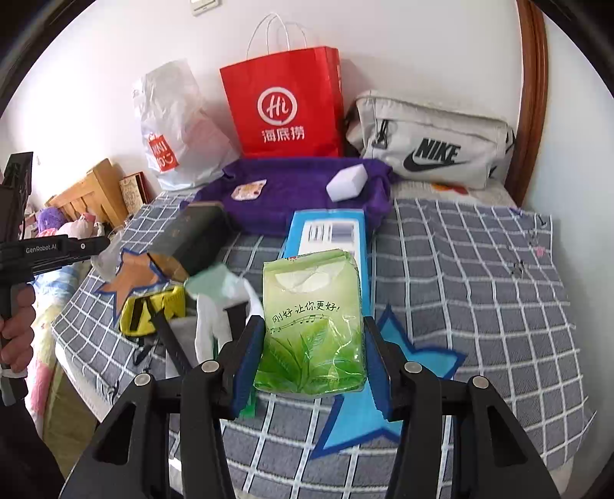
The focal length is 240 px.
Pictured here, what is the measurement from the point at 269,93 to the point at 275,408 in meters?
0.510

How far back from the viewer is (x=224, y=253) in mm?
343

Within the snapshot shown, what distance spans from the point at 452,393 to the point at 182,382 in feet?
0.298

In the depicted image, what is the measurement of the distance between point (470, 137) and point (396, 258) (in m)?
0.312

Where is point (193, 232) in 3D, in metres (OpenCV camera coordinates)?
(-0.161, -0.040, 0.293)

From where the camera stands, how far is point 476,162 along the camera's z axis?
35.6 cm

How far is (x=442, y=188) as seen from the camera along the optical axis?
1.338 ft

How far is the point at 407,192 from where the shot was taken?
405mm

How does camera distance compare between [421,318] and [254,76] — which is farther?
[254,76]

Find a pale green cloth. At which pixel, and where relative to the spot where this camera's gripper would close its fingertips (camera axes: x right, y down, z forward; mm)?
(215,284), offset (-126, -7, 159)

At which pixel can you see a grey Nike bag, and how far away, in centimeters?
(429, 141), 36.4 centimeters

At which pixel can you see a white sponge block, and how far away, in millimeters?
(347,182), 360 millimeters

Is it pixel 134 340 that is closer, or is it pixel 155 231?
pixel 134 340

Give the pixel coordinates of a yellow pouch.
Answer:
[153,311]

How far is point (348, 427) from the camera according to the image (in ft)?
0.551

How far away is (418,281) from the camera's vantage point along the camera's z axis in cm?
26.6

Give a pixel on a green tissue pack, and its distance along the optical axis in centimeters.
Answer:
[313,322], 10.9 centimeters

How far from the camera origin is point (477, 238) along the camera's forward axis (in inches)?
12.04

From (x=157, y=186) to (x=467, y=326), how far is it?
1029mm

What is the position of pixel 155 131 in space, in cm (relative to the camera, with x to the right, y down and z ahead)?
(-34.3, -28.5, 37.8)

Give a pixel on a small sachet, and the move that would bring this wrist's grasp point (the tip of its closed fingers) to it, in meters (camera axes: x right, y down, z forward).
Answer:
(250, 189), offset (-0.126, -0.181, 0.324)

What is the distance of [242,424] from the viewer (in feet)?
0.589

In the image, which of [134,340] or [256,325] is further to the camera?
[134,340]
